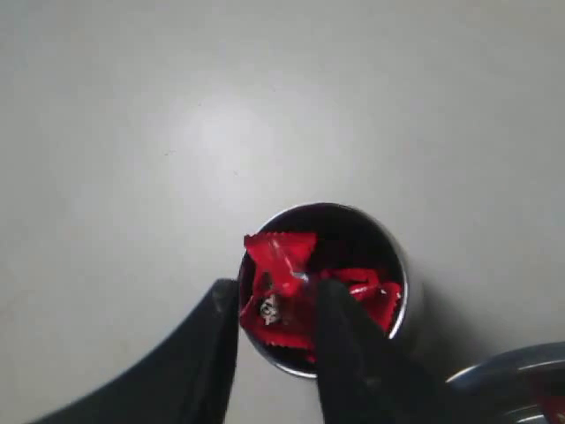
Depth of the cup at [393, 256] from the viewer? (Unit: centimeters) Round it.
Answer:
Roughly 16 centimeters.
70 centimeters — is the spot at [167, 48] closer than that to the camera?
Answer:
Yep.
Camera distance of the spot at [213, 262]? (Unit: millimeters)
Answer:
Roughly 267 millimeters.
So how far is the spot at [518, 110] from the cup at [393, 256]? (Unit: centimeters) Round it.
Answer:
Roughly 14 centimeters.
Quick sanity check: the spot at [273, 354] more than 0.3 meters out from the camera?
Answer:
Nope.
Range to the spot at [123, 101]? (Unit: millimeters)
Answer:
Roughly 342 millimeters.
